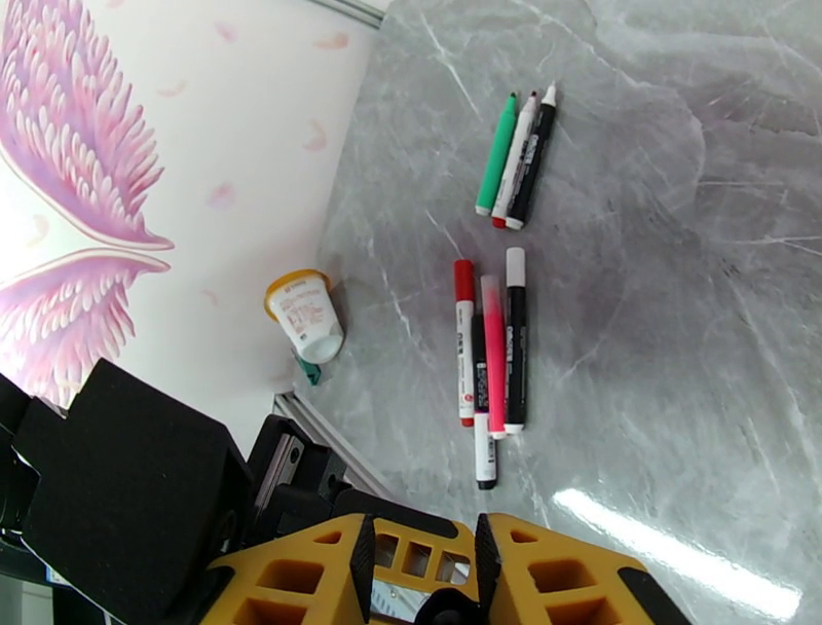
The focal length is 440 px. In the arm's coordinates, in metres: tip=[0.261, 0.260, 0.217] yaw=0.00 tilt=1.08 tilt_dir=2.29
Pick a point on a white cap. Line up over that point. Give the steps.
White cap: pixel (515, 257)
Going straight down, the gripper lands at: (431, 531)
Offset right in the picture ≈ -0.124 m (measured parallel to the ground, though from here the point appears right of the landing spot)
Offset up in the picture ≈ 0.153 m
Picture right, in the arm's axes = (cos(yaw), sin(yaw)) = (cos(0.00), sin(0.00)) = (1.000, 0.000)
Picture up, in the arm's axes = (-sin(yaw), cos(yaw)) = (0.000, 1.000)
Move = offset right * picture right + offset up * picture up = -0.124 * (1.000, 0.000) + 0.153 * (0.000, 1.000) = (-0.124, 0.153) m
Goal = tip + move = (0.261, 0.260) + (-0.124, 0.153) = (0.137, 0.413) m
Length of the move = sqrt((-0.124)^2 + 0.153^2) = 0.197 m
Lined up already (within 0.02 m)? 0.197 >= 0.02, so no
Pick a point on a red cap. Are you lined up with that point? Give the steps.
Red cap: pixel (463, 267)
Going straight down, the gripper lands at: (431, 531)
Offset right in the picture ≈ -0.183 m (measured parallel to the ground, though from here the point appears right of the landing spot)
Offset up in the picture ≈ 0.161 m
Picture right, in the arm's axes = (cos(yaw), sin(yaw)) = (cos(0.00), sin(0.00)) = (1.000, 0.000)
Picture up, in the arm's axes = (-sin(yaw), cos(yaw)) = (0.000, 1.000)
Move = offset right * picture right + offset up * picture up = -0.183 * (1.000, 0.000) + 0.161 * (0.000, 1.000) = (-0.183, 0.161) m
Goal = tip + move = (0.261, 0.260) + (-0.183, 0.161) = (0.078, 0.421) m
Length of the move = sqrt((-0.183)^2 + 0.161^2) = 0.244 m
Lined up (within 0.02 m)? 0.244 >= 0.02, so no
